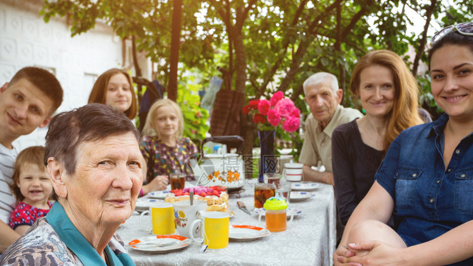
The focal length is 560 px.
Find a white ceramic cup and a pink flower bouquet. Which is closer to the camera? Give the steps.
White ceramic cup: at (188, 215), depth ≈ 166.0 cm
Pink flower bouquet: at (274, 113), depth ≈ 272.1 cm
Depths: 166.0 < 272.1
Closer: white ceramic cup
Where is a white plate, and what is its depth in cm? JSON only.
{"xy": [160, 244], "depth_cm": 158.1}
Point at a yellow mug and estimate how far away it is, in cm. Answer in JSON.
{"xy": [212, 229], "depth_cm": 155.1}
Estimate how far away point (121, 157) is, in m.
1.223
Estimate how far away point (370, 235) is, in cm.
146.1
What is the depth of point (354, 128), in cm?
230.5
